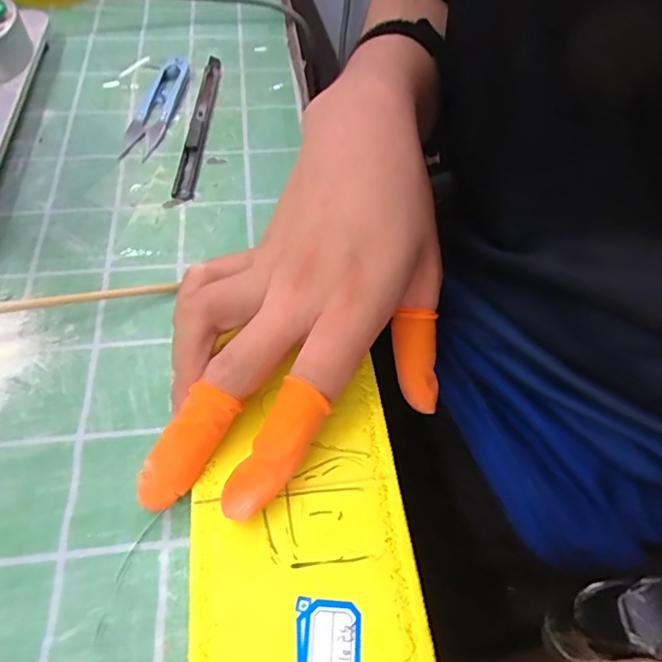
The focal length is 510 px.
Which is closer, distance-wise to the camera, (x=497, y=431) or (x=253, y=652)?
(x=253, y=652)

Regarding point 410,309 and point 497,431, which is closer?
point 410,309

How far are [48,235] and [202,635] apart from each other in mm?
225

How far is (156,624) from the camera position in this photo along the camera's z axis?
18.4cm

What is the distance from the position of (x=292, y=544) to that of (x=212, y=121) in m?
0.280

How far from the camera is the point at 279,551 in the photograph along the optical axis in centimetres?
18.9

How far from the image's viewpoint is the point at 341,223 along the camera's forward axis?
0.216m

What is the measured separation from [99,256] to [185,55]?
20.2 cm

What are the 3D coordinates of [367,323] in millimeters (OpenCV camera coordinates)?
(15, -3, 208)

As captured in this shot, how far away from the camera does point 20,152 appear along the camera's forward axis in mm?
318

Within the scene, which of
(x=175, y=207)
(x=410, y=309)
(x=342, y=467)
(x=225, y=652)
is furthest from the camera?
(x=175, y=207)

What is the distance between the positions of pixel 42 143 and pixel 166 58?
0.382 ft

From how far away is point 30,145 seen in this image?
325mm

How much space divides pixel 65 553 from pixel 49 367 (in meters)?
0.087

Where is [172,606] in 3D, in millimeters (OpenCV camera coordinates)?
(-58, 101, 188)

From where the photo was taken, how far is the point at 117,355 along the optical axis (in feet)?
0.804

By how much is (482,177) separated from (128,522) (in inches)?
9.18

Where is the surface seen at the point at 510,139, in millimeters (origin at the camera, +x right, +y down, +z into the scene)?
(89, -95, 254)

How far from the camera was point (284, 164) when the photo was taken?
333 mm

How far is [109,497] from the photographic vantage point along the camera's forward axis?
0.207 meters

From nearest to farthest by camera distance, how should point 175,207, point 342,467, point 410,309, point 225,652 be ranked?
point 225,652
point 342,467
point 410,309
point 175,207

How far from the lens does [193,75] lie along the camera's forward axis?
0.375 m

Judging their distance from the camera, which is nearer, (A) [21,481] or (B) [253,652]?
(B) [253,652]
